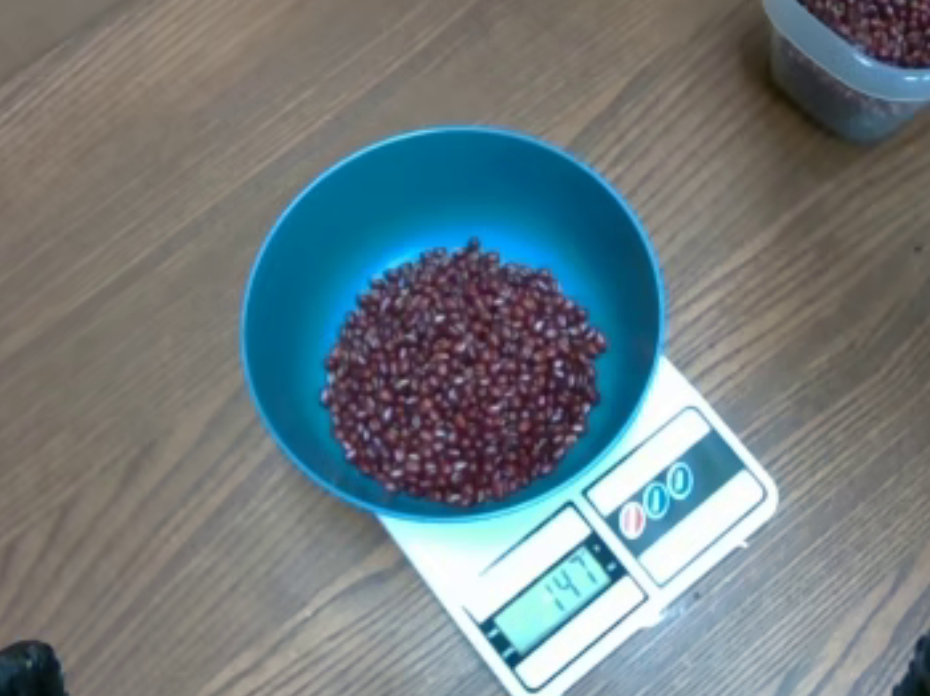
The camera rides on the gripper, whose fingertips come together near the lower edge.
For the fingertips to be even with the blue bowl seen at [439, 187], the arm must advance 12.6 inches.
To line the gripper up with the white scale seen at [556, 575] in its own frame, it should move 1.1 inches to the right and 6.8 inches down.
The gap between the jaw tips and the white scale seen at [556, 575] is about 11.7 inches.
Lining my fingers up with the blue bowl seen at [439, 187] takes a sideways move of 0.9 inches to the left.
